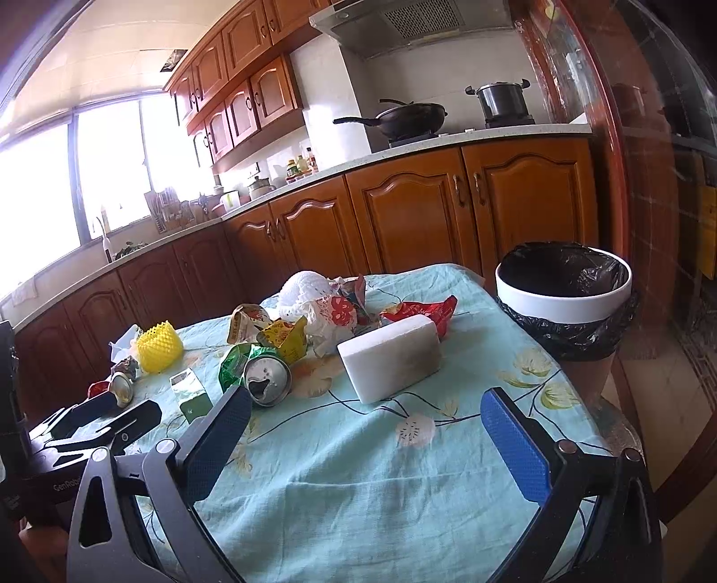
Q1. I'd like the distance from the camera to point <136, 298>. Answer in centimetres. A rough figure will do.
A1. 104 cm

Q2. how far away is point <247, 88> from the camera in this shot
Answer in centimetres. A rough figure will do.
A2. 120 cm

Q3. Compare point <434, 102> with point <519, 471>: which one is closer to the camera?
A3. Point <519, 471>

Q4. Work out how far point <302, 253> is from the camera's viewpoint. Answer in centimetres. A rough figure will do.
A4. 127 cm

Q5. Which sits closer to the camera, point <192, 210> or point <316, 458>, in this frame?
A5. Point <316, 458>

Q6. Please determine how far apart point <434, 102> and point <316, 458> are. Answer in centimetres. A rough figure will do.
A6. 157 cm

